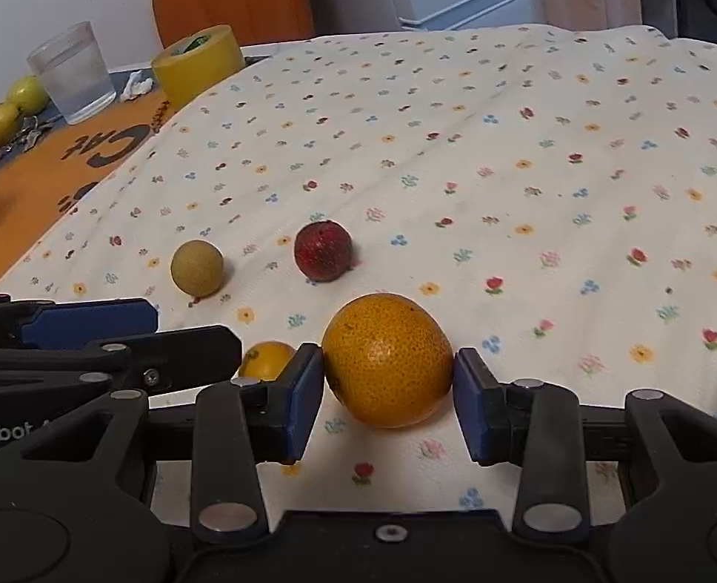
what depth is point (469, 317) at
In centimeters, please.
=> about 20.2 cm
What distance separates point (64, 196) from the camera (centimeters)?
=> about 41.4 cm
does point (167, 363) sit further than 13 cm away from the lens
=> yep
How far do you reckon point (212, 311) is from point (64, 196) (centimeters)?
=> about 26.1 cm
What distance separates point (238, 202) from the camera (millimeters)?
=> about 306 mm
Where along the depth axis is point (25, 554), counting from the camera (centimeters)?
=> about 4.8 cm
